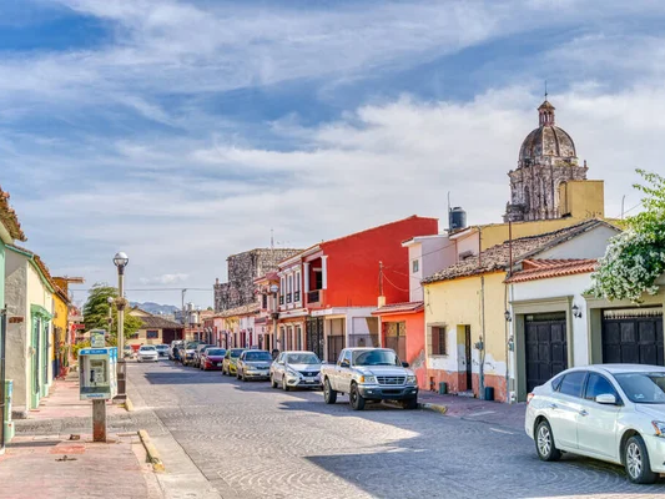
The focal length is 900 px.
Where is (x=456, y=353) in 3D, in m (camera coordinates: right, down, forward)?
(3.82, 3.22, 27.83)

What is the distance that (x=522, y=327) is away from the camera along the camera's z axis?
2396cm

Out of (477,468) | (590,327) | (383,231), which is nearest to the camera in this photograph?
(477,468)

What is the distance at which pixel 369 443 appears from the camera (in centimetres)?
1637

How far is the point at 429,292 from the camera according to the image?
99.2 ft

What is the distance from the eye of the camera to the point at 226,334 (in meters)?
79.8

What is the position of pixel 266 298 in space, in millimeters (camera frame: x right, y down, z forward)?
(-4542, 3388, 61911)

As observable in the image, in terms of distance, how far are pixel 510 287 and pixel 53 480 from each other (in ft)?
49.6

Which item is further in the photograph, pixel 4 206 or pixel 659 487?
pixel 4 206

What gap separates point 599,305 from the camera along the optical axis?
20.0 metres

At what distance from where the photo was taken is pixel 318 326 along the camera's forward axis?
48413 mm

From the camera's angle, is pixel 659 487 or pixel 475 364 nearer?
pixel 659 487

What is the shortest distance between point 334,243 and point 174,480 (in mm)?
32153

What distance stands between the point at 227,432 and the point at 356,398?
5.33 m

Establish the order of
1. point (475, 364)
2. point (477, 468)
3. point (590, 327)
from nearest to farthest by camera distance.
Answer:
point (477, 468) → point (590, 327) → point (475, 364)

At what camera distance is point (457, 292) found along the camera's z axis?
91.5 ft

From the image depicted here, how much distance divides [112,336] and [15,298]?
31270mm

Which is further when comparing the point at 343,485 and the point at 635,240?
the point at 635,240

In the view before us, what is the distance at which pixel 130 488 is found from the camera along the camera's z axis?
11.5 meters

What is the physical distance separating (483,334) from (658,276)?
28.9ft

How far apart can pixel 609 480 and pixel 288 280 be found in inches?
1672

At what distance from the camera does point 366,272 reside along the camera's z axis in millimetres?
45145

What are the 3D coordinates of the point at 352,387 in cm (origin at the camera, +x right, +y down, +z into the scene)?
(53, 363, 2373)
